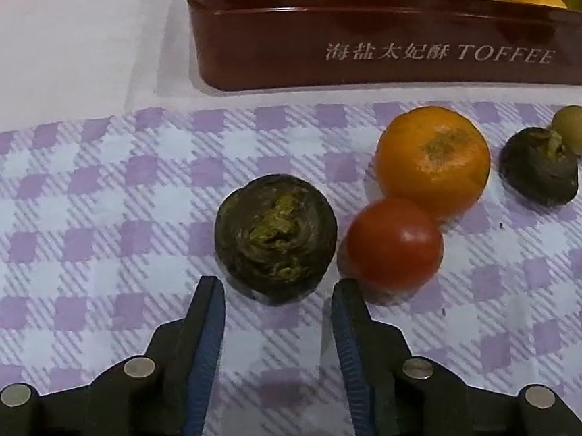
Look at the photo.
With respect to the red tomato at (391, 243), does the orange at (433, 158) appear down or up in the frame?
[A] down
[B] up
[B]
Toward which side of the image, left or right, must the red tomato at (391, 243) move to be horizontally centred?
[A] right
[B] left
[B]
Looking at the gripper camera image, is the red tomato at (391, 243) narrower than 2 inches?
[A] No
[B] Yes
[B]
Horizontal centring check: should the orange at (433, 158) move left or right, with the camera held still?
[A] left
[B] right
[A]
